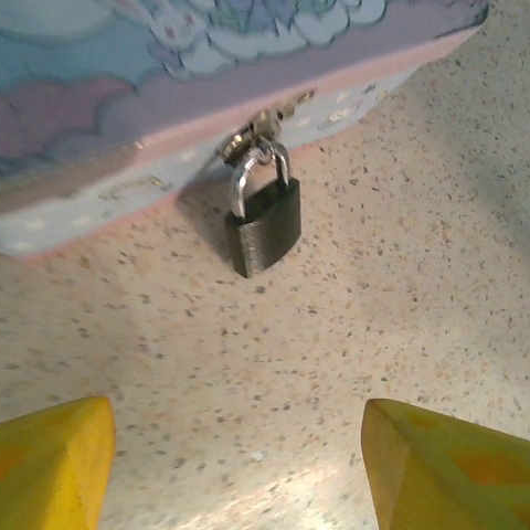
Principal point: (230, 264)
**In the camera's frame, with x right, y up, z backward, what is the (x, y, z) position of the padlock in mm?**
(12, 14, -151)

